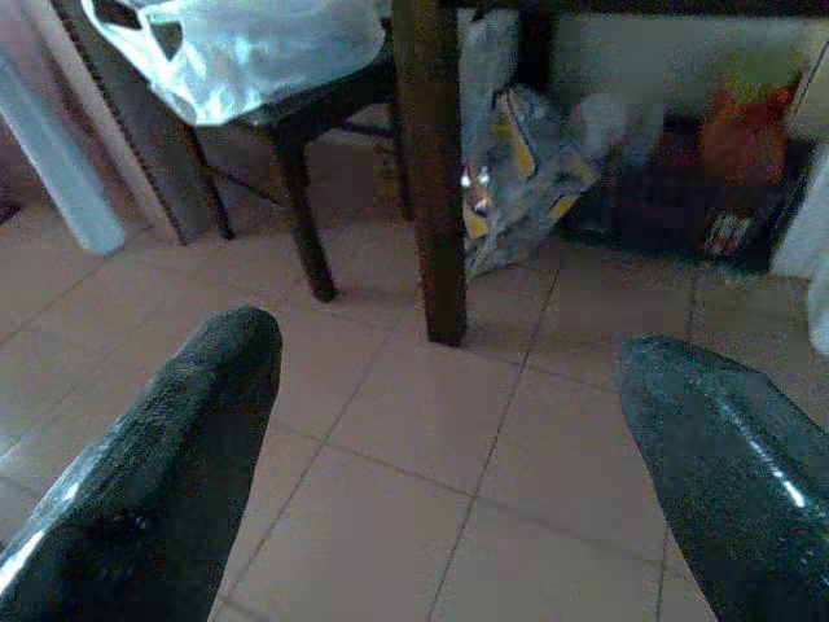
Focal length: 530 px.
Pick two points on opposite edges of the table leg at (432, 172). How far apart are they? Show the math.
True size ≈ 7.6 cm
Edge pixels: (408, 173), (460, 171)
Size in pixels = √((460 - 408)² + (173 - 171)²) = 52 px
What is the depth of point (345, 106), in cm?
98.5
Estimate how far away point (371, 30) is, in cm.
98.5
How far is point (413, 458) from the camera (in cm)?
88.9
